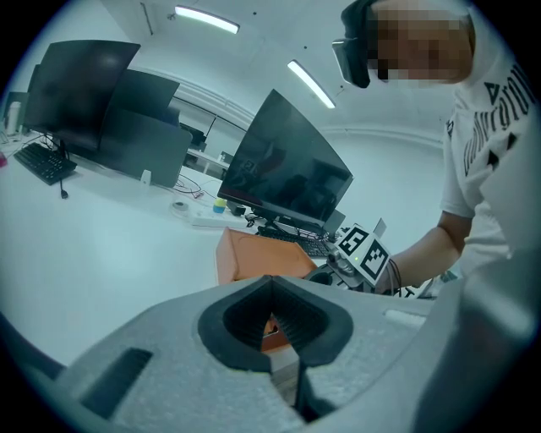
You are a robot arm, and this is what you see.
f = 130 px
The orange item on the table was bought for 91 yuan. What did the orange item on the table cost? 91 yuan.
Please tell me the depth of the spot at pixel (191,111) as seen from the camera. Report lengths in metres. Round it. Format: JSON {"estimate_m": 2.3}
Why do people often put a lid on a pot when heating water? A lid keeps the heat in, so the water boils sooner.
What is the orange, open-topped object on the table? An orange box.
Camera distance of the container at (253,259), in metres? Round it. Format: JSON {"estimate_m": 0.3}
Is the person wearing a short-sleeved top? Yes, the person is wearing a short-sleeved top.
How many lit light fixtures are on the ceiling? There are two lit light fixtures on the ceiling.
